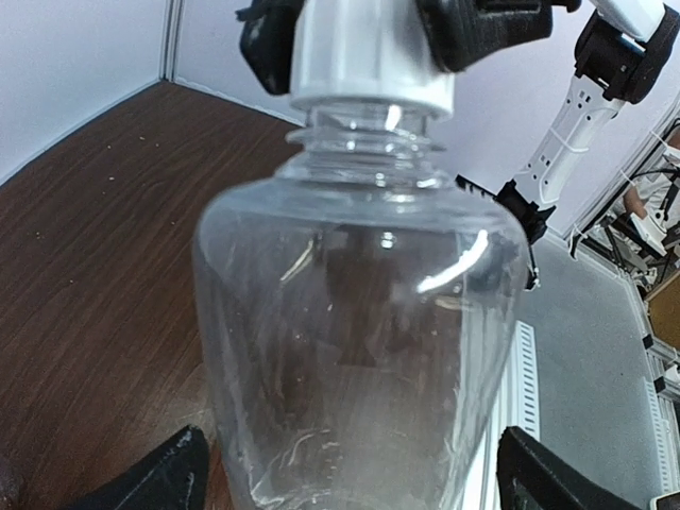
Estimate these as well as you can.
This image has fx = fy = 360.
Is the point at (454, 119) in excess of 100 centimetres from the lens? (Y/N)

N

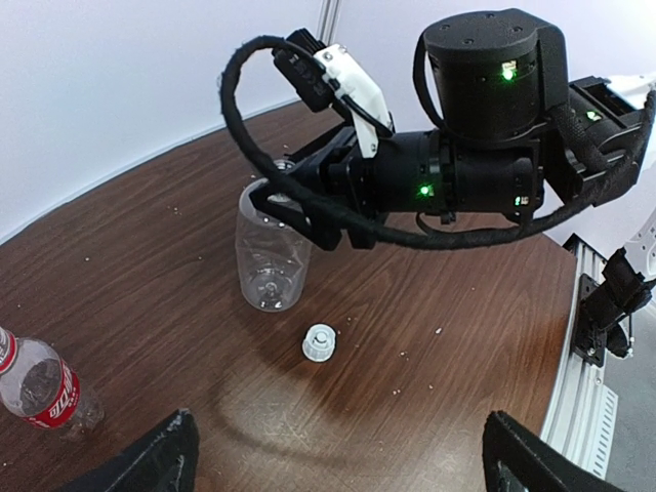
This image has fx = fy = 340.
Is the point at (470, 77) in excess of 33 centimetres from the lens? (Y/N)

N

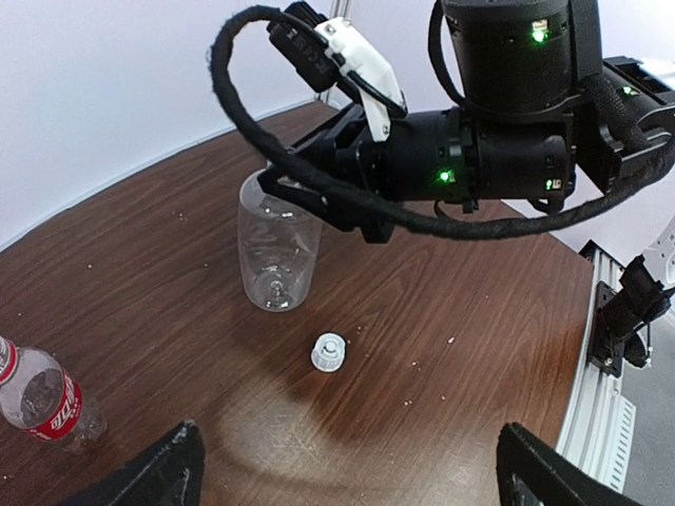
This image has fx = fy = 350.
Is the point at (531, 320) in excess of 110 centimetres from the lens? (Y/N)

N

